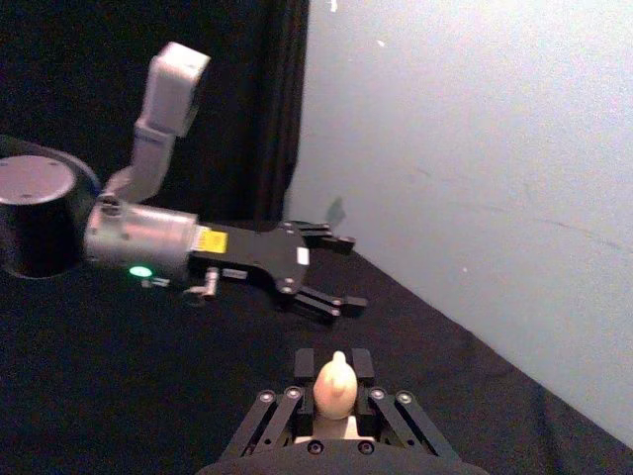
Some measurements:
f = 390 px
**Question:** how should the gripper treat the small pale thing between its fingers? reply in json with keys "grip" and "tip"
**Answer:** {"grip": "gentle but steady", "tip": "keep it centred between the fingers and don't squeeze harder than needed, since it's rounded and could slip"}

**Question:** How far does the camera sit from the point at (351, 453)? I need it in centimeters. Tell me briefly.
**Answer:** That's 9.5 centimeters.

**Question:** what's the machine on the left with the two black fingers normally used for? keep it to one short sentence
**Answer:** it's a robot arm with a gripper, used for picking up and moving things.

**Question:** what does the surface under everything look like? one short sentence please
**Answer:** it's covered in black cloth, with a pale grey wall running along the right side.

